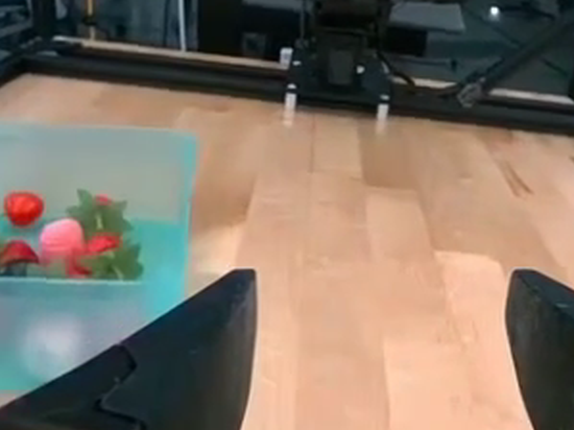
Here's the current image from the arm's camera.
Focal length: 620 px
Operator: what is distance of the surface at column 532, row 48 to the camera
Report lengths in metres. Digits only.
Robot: 0.685
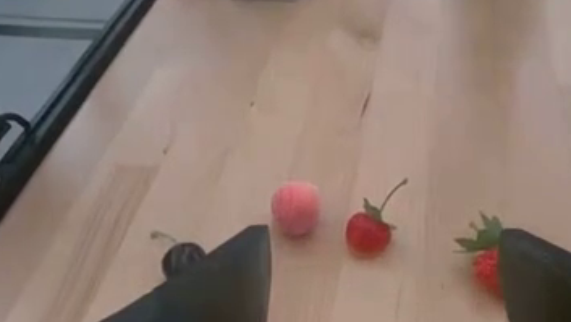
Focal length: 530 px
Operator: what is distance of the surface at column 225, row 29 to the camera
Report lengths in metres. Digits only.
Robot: 0.494
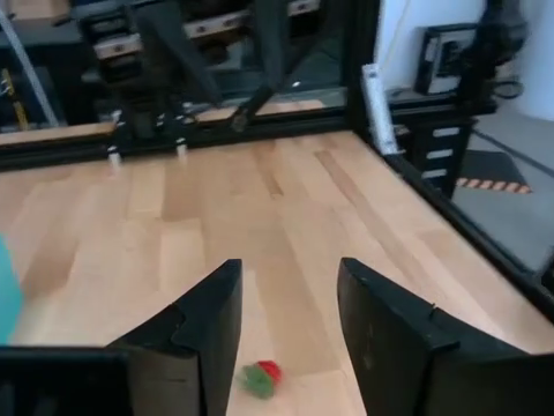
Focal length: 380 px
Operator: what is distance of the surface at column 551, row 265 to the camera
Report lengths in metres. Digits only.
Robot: 0.326
